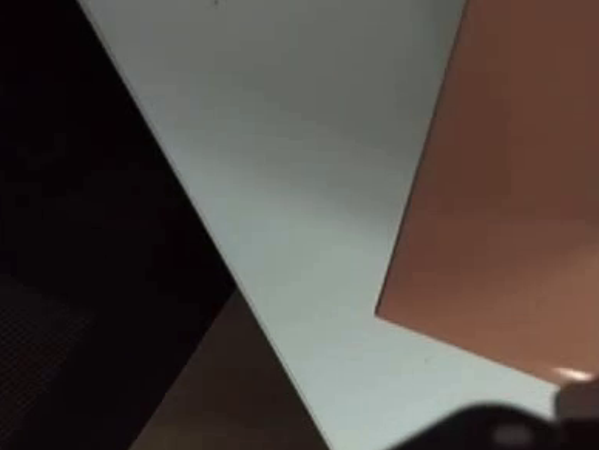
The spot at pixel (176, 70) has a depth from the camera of 17 inches.
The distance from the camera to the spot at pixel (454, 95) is 10 inches.
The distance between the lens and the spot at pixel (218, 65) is 16 inches.
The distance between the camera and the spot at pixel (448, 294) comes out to 11 inches.
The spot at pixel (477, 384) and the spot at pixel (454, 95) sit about 8 inches from each other.
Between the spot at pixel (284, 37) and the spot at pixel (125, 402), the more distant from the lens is the spot at pixel (125, 402).
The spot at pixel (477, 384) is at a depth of 17 inches.
